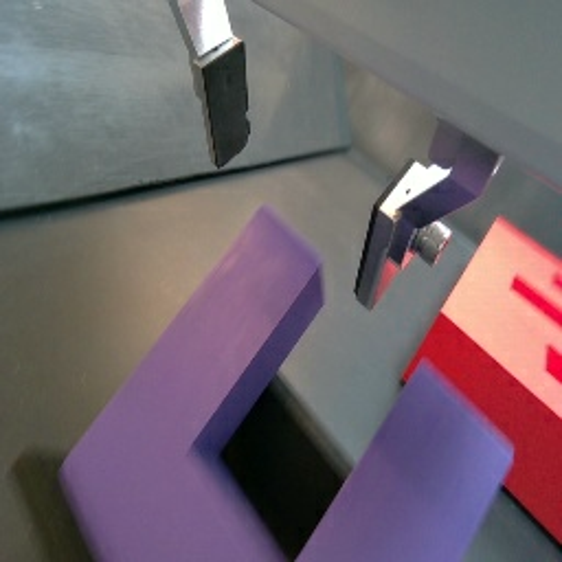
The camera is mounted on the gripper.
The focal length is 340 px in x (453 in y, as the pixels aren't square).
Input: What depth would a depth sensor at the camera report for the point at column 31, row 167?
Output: The depth is 222 mm.
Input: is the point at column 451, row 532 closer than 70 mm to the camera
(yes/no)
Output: No.
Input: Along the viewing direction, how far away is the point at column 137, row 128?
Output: Roughly 278 mm.
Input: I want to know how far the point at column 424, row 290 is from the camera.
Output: Looks like 339 mm.
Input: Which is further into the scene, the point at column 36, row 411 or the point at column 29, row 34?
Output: The more distant is the point at column 29, row 34.
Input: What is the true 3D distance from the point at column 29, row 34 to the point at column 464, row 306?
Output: roughly 323 mm
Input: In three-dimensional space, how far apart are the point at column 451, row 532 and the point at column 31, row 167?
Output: Around 266 mm.
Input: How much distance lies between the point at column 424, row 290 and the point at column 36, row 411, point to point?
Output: Around 319 mm, point to point.
